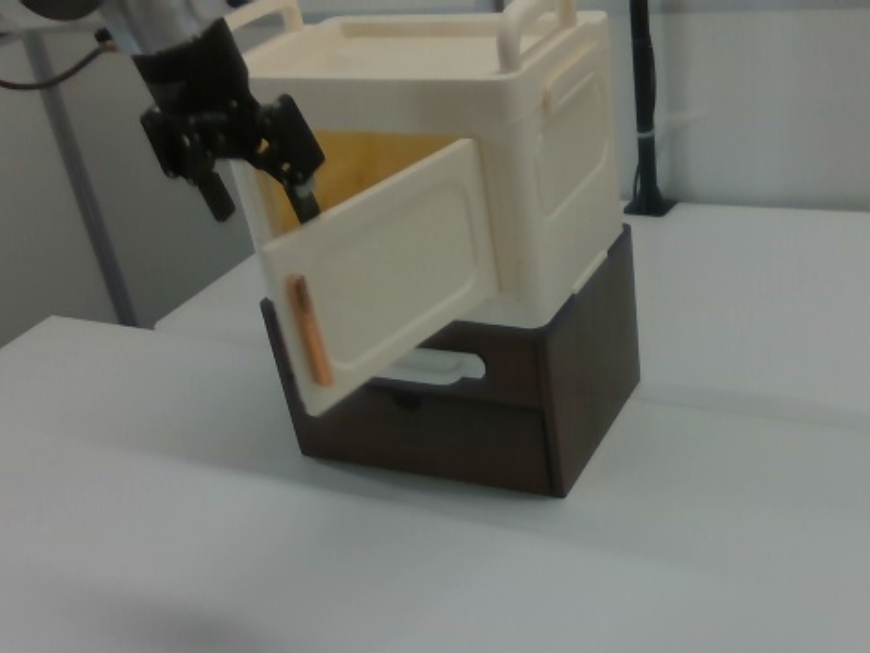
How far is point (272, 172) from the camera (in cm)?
87.1
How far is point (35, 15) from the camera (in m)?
0.685
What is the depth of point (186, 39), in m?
0.799
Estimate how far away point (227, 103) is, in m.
0.831
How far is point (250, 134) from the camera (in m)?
0.853
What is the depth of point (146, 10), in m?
0.767
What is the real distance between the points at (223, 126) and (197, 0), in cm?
10.3
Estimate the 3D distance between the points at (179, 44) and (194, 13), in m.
0.028
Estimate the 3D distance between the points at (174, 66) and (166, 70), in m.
0.006
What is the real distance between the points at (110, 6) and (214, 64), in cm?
8.0
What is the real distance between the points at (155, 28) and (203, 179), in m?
0.164
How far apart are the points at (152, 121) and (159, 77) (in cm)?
8.4
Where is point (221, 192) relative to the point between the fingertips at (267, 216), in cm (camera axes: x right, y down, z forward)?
-4.1, -2.2, 1.0
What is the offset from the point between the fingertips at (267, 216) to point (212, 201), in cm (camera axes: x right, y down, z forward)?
-4.7, -1.3, 0.2
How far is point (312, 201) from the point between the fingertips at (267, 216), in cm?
5.6
